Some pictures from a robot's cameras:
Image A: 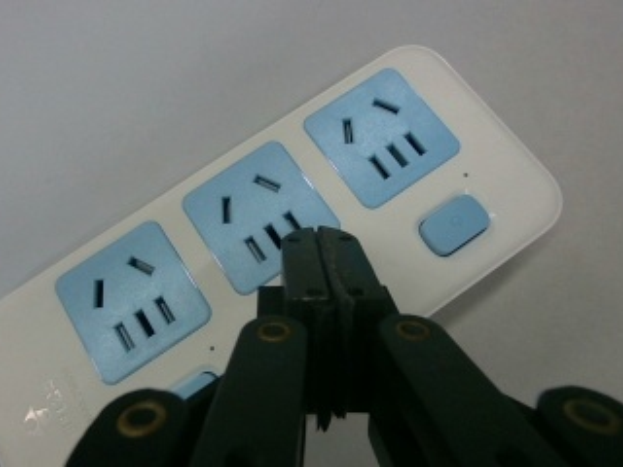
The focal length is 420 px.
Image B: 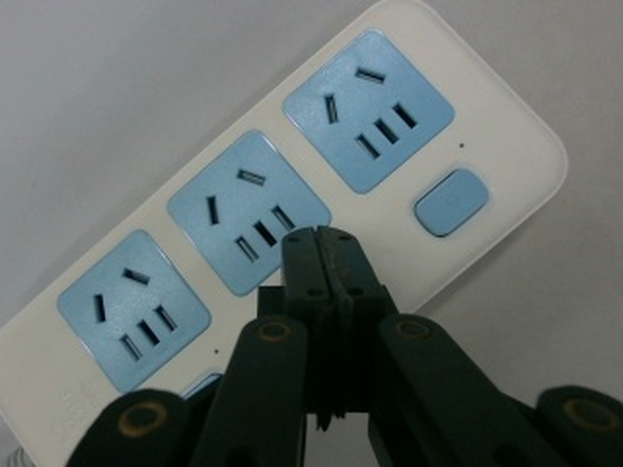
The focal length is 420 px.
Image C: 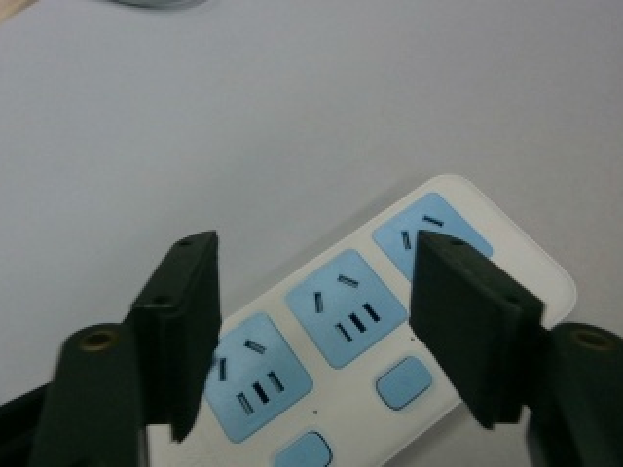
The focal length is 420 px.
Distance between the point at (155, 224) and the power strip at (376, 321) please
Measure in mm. The distance is about 121 millimeters.
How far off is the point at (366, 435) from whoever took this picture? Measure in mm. Close to 140 millimeters.
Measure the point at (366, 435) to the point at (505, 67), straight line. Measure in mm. About 214 millimeters, straight-line.
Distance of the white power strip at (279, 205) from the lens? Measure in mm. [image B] Around 114 millimeters.
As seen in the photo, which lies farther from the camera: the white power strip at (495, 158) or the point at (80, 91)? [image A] The point at (80, 91) is deeper.
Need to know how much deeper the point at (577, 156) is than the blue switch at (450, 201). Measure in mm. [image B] Just about 31 millimeters.
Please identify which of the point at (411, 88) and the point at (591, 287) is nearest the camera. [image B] The point at (411, 88) sits closer.
